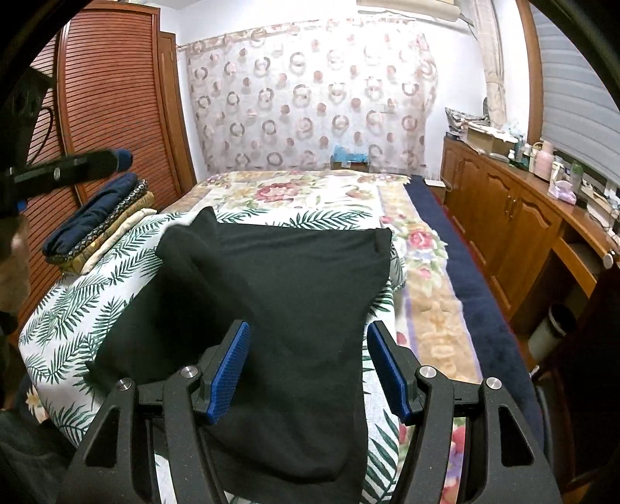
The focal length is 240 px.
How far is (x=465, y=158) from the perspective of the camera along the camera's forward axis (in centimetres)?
136.5

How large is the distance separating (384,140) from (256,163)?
120.1cm

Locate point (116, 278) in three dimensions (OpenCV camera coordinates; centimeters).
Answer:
(-32.1, 2.5, 30.5)

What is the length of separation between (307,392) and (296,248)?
187mm

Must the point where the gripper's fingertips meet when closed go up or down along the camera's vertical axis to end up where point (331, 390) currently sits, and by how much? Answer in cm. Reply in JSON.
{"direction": "down", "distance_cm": 5.7}

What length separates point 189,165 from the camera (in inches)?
82.81

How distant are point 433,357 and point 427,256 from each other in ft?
1.231

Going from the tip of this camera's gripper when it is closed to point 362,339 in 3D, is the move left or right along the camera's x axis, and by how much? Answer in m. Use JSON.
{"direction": "right", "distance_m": 0.046}

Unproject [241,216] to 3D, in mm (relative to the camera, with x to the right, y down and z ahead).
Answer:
(-121, -85, 416)

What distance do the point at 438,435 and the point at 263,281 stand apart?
0.775ft

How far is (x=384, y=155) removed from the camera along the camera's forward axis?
187.8 centimetres

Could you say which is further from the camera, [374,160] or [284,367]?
[374,160]

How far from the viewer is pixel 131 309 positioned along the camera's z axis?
0.228 meters

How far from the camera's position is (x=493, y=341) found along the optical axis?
0.433 meters

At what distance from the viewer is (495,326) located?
0.468m

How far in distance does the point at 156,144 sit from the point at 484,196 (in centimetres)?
203.3

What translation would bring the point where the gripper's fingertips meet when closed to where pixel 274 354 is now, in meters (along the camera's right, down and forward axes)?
(-0.029, 0.037, 0.054)

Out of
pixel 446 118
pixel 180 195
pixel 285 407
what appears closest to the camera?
pixel 285 407

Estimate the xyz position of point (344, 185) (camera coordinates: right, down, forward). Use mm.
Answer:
(197, -422, 1241)

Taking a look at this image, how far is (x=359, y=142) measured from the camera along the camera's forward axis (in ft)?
6.146

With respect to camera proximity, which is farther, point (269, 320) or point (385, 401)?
point (269, 320)

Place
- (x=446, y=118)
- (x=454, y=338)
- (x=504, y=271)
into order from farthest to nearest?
(x=446, y=118) → (x=504, y=271) → (x=454, y=338)

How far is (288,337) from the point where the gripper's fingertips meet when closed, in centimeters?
7.9

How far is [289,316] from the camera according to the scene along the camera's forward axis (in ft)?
0.729

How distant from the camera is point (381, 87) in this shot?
60.12 inches

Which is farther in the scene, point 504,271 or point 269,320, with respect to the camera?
point 504,271

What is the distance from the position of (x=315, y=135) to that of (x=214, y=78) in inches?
45.47
